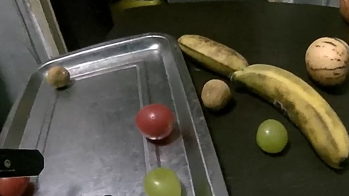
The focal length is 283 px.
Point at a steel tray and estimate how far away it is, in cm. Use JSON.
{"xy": [194, 116], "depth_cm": 23.9}
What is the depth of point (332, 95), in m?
0.255
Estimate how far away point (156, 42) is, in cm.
35.9
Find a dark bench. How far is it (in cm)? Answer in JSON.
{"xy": [344, 195], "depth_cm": 17.8}
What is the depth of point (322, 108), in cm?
20.0
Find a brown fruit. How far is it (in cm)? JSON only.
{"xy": [57, 76], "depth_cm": 32.3}
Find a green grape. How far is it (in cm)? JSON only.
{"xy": [162, 186], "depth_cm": 19.3}
